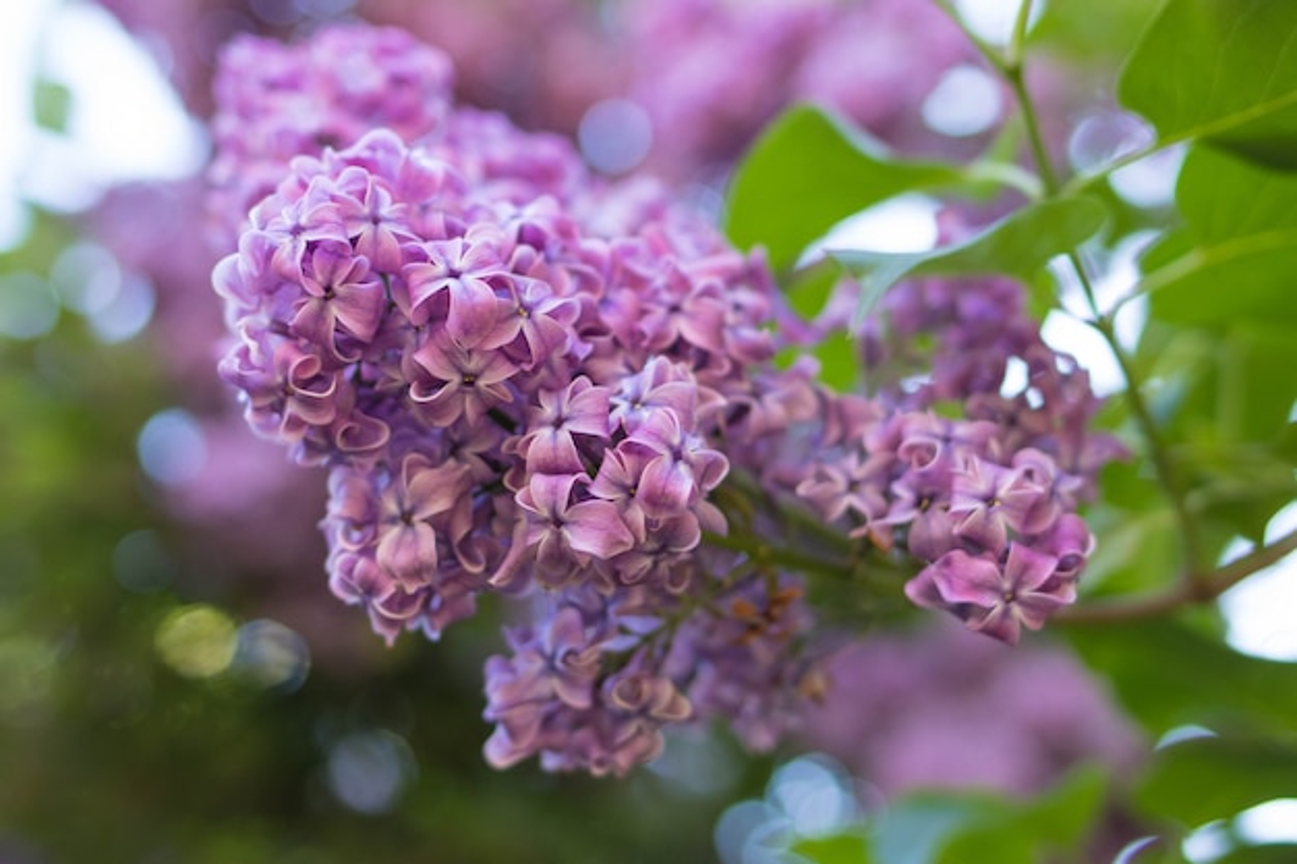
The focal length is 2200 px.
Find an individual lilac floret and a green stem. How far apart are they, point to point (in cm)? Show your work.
Individual lilac floret: pixel (995, 589), depth ≈ 25.4 cm
Green stem: pixel (780, 556), depth ≈ 27.4 cm
Difference across the image ≈ 2.4 cm
Depth difference = 27.4 − 25.4 = 2.0 cm
Total distance = √(difference across the image² + depth difference²) = √(2.4² + 2.0²) = 3.1 cm
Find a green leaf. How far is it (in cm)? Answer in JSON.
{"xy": [985, 249], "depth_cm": 27.8}
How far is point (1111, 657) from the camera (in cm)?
35.5
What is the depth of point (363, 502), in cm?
26.0
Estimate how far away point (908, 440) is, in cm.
26.7
